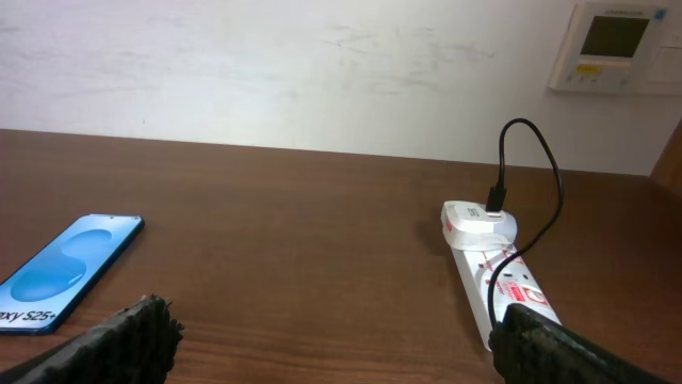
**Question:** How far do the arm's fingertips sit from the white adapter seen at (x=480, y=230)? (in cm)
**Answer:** 28.9 cm

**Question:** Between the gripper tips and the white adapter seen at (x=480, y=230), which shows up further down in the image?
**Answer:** the gripper tips

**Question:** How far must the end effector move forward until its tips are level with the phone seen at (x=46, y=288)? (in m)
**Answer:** 0.163 m

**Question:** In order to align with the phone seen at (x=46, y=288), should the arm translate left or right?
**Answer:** left

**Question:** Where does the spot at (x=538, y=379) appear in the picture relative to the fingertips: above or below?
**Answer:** below

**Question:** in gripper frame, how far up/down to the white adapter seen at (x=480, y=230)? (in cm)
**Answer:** down by 10.9 cm

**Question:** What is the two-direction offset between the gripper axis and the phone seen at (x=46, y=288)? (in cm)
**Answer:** left by 25.6 cm, down by 13.1 cm

